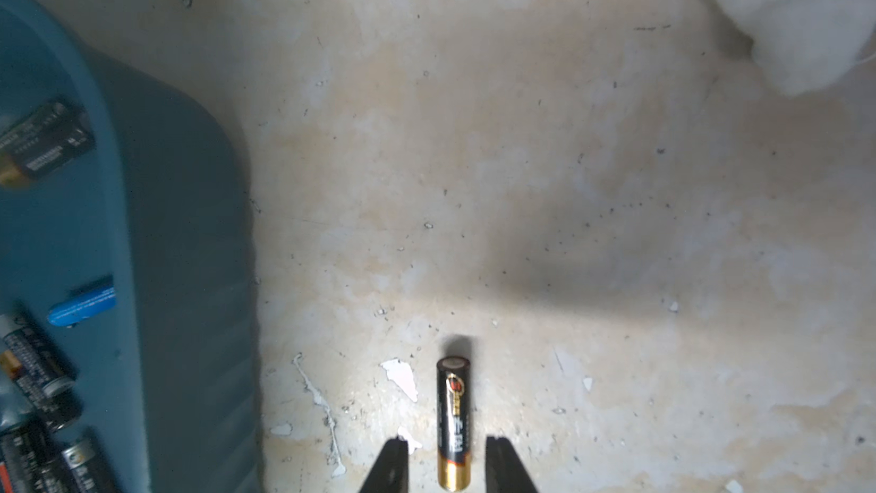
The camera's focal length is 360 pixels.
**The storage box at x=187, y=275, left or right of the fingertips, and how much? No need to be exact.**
The side offset from the fingertips to the storage box at x=187, y=275 works out to 8 cm to the left.

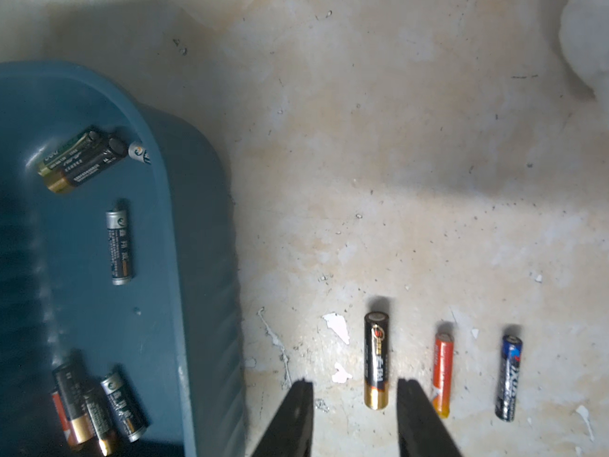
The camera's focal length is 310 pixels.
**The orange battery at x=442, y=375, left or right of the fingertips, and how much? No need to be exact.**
The side offset from the fingertips to the orange battery at x=442, y=375 works out to 5 cm to the right.

